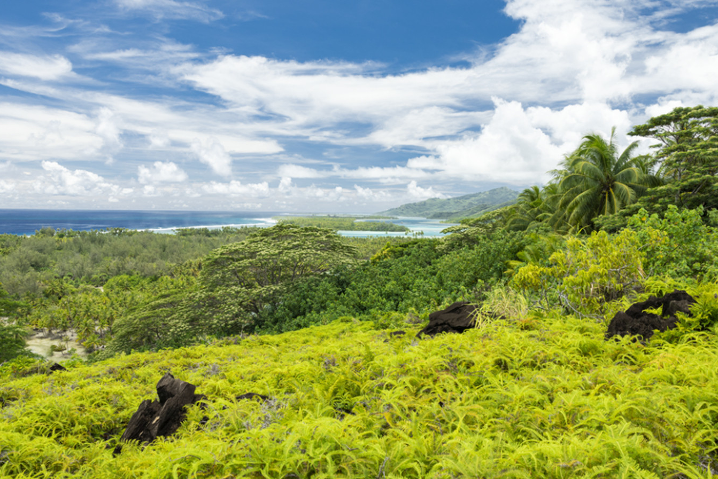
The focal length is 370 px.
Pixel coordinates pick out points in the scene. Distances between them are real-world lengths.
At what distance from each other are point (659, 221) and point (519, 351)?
22.4ft

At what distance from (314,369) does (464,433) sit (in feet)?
6.54

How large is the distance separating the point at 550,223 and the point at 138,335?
25.9 metres

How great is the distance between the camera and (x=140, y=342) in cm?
2094

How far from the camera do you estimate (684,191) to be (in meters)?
18.2

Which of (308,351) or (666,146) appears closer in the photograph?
(308,351)

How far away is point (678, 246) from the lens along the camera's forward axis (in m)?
7.47

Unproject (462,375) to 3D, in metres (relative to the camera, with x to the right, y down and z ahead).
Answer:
(0.85, 1.12, 3.06)

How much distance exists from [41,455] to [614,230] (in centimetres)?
2106

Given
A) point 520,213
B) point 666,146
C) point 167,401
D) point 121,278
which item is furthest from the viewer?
point 121,278

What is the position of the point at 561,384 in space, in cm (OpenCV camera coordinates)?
(146, 105, 271)

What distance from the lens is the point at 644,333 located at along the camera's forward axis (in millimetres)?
3926

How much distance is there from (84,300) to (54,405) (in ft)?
200

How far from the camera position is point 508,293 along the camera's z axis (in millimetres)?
7285

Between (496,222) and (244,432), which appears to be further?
(496,222)

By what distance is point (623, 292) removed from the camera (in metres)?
5.63

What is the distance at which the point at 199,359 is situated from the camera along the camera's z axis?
6.39 m

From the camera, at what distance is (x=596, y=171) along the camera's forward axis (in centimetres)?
2062

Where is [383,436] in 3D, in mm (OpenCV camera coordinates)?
(152, 1234, 2324)

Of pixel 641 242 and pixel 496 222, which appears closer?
pixel 641 242

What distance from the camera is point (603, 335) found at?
4.13 metres

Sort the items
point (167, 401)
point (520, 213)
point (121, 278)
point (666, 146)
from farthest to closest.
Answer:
1. point (121, 278)
2. point (520, 213)
3. point (666, 146)
4. point (167, 401)

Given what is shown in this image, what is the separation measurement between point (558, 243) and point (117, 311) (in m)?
53.1
